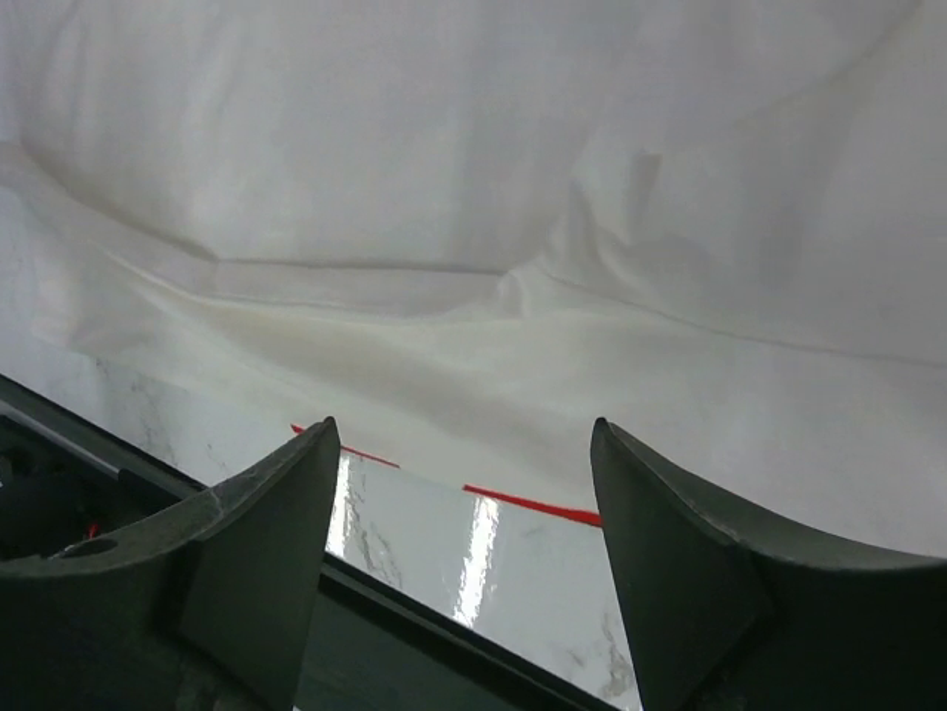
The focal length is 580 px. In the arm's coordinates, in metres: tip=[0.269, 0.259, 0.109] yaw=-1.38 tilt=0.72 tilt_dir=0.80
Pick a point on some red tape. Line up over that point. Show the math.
Red tape: pixel (536, 505)
Where the gripper would land: (574, 344)
Error right in the image ≈ -0.015 m
Error up in the image ≈ -0.080 m
Image right, in the arm's axes = (cos(yaw), sin(yaw)) = (cos(-1.38), sin(-1.38)) = (0.190, -0.982)
Image up, in the arm's axes = (-sin(yaw), cos(yaw)) = (0.982, 0.190)
Move = error right × image right + error up × image up = -0.015 × (0.190, -0.982) + (-0.080) × (0.982, 0.190) = (-0.081, 0.000) m
Target = tip + move = (0.269, 0.259) + (-0.081, 0.000) = (0.188, 0.259) m
Distance to move = √((-0.081)² + 0.000²) = 0.081 m
Lined up before the move (within 0.02 m)? 0.081 ≥ 0.02, so no
